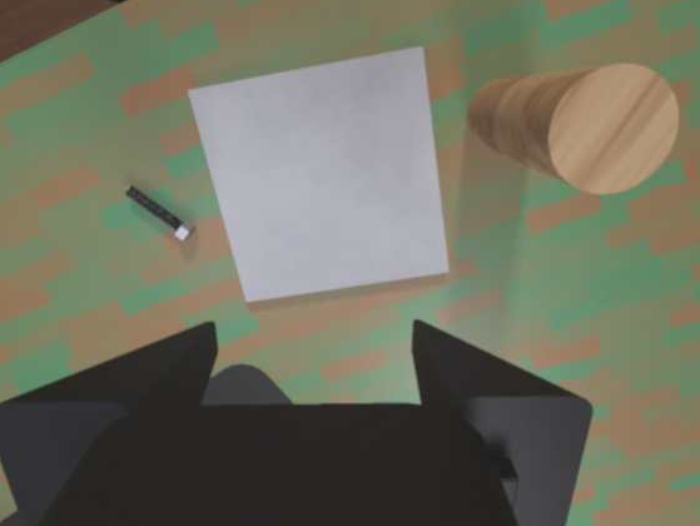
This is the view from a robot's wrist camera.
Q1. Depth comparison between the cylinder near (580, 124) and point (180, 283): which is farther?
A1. Point (180, 283) sits farther back.

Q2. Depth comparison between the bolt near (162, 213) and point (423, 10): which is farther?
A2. The bolt near (162, 213) sits farther back.

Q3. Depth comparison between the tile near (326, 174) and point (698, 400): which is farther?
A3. Point (698, 400) sits farther back.

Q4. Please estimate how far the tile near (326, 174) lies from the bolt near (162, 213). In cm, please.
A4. 6.7 centimeters or so.

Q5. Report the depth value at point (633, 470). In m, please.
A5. Estimated at 0.220 meters.

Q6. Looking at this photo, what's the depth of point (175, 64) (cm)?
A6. It's roughly 16.4 centimeters from the lens.

